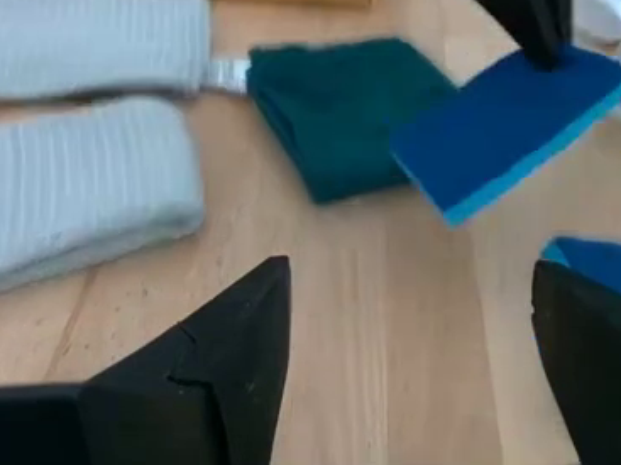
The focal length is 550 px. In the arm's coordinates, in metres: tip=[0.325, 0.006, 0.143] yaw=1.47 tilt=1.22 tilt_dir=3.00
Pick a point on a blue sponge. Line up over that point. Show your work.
Blue sponge: at (476, 142)
Spot straight below the gripper: below the picture
Gap right in the picture ~ 0.049 m
Gap up in the picture ~ 0.141 m
Picture right, in the arm's axes = (cos(yaw), sin(yaw)) = (cos(1.47), sin(1.47)) = (0.101, 0.995)
Picture up, in the arm's axes = (-sin(yaw), cos(yaw)) = (-0.995, 0.101)
Move = gap right * picture right + gap up * picture up = 0.049 * (0.101, 0.995) + 0.141 * (-0.995, 0.101) = (-0.135, 0.063) m
New position = tip + move = (0.325, 0.006) + (-0.135, 0.063) = (0.190, 0.069) m
Length of the move = sqrt((-0.135)**2 + 0.063**2) = 0.149 m
Lined up before the move (within 0.02 m)? 0.149 >= 0.02, so no
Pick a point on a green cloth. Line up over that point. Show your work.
Green cloth: at (340, 92)
Spot straight below the gripper: below the picture
Gap right in the picture ~ -0.015 m
Gap up in the picture ~ 0.230 m
Picture right, in the arm's axes = (cos(yaw), sin(yaw)) = (cos(1.47), sin(1.47)) = (0.101, 0.995)
Picture up, in the arm's axes = (-sin(yaw), cos(yaw)) = (-0.995, 0.101)
Move = gap right * picture right + gap up * picture up = -0.015 * (0.101, 0.995) + 0.230 * (-0.995, 0.101) = (-0.230, 0.008) m
New position = tip + move = (0.325, 0.006) + (-0.230, 0.008) = (0.095, 0.014) m
Length of the move = sqrt((-0.230)**2 + 0.008**2) = 0.230 m
Lined up before the move (within 0.02 m)? 0.230 >= 0.02, so no
